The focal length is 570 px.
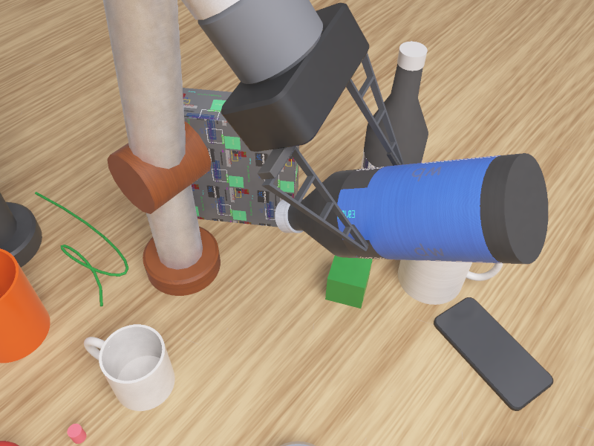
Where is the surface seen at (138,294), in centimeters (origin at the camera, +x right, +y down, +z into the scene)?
(-21.3, 9.6, 77.1)

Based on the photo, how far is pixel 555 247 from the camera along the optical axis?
0.83m

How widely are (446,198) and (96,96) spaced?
847 millimetres

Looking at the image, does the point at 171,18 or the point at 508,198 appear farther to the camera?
the point at 171,18

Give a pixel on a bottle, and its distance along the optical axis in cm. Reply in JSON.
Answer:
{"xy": [433, 211], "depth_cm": 36.2}

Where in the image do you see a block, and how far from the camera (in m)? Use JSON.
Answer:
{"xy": [348, 280], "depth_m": 0.732}

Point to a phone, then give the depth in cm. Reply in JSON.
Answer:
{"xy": [493, 353], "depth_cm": 71.5}

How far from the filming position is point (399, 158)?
0.44 m

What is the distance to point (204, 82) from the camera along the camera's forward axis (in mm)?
1070

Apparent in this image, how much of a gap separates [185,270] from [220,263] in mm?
58

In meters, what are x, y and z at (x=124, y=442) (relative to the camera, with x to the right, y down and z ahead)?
(-0.194, 0.247, 0.646)

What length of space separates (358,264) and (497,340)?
198mm

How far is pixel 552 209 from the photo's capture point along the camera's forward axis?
2.888 feet

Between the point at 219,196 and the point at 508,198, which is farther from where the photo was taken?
the point at 219,196

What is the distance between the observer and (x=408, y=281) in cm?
76.2

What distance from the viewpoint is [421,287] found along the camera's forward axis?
0.75 metres

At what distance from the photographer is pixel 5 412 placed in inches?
26.22

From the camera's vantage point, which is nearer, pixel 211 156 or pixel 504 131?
pixel 211 156

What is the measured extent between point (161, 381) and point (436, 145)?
591 millimetres

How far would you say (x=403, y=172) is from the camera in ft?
1.29
